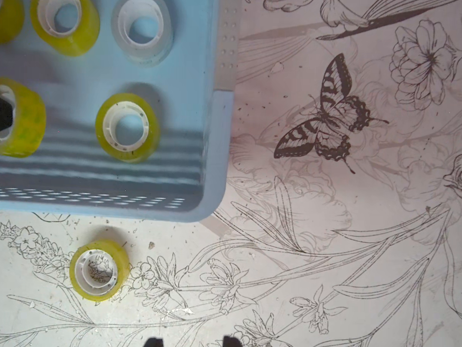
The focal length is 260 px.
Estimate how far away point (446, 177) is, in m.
0.209
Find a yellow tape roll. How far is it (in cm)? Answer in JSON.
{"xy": [69, 40], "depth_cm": 20.3}
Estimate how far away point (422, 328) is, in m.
0.216
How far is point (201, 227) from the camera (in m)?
0.223
